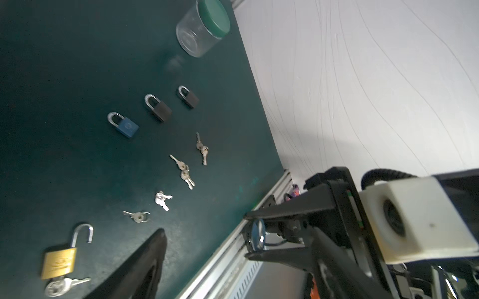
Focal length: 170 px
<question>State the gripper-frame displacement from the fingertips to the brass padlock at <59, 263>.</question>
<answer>19.7cm left, then 10.9cm down, then 5.3cm forward</answer>
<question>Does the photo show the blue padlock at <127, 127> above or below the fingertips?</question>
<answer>above</answer>
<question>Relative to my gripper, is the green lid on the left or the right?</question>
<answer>left</answer>
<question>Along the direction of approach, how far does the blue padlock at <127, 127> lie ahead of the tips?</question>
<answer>19.6cm</answer>
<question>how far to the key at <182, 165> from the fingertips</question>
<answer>27.4cm</answer>
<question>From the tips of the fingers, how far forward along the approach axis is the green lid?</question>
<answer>37.6cm</answer>
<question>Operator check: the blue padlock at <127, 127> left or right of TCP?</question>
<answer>left</answer>
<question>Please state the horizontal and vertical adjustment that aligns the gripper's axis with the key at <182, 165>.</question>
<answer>10.7cm left, then 10.5cm down</answer>
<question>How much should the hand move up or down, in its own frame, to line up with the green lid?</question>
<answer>16.2cm up</answer>
